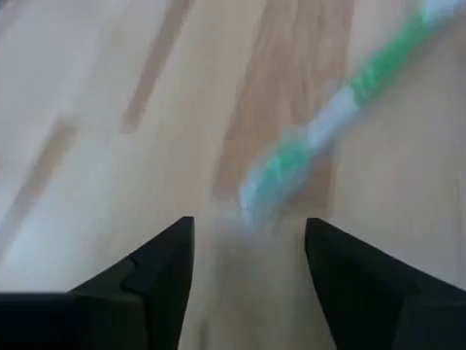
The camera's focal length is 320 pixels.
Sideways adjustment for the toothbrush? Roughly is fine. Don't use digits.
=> right: one centimetre
